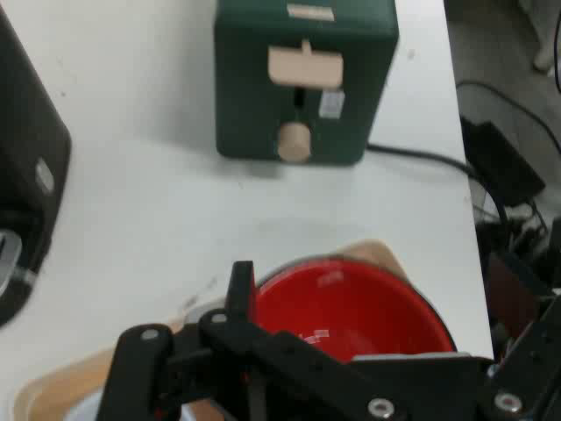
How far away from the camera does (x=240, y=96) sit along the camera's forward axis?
15.94 inches

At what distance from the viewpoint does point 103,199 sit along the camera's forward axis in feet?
1.469

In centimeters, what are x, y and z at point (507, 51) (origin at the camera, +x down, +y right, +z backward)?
(-40.4, 57.5, -136.2)

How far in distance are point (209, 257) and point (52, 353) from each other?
0.431 ft

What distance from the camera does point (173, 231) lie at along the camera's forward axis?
438 mm

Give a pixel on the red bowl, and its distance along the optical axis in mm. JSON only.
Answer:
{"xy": [351, 307], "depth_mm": 382}

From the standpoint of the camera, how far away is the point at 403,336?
37.2cm

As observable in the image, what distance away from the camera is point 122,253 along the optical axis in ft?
1.391

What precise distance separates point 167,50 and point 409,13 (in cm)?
27.7

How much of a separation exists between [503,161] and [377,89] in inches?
33.63

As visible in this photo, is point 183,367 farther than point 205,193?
No

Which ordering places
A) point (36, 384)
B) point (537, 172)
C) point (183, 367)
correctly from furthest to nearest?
1. point (537, 172)
2. point (36, 384)
3. point (183, 367)

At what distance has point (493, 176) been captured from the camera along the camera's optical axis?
1.126 metres

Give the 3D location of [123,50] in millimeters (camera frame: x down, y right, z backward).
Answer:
(-161, -159, -538)

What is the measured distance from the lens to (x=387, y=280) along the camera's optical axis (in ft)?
1.215

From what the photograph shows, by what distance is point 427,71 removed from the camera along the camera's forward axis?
22.16 inches

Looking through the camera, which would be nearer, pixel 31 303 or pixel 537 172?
pixel 31 303

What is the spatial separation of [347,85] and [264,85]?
61 millimetres

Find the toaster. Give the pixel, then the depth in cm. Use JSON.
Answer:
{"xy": [302, 79], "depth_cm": 34.7}
